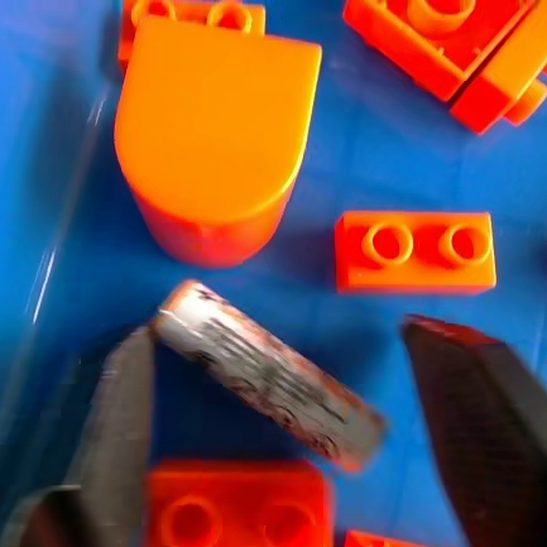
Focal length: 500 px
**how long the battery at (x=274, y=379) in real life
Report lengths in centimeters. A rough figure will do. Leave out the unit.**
5

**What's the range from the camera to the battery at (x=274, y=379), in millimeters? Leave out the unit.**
98

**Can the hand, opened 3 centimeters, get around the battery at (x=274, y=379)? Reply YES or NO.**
YES

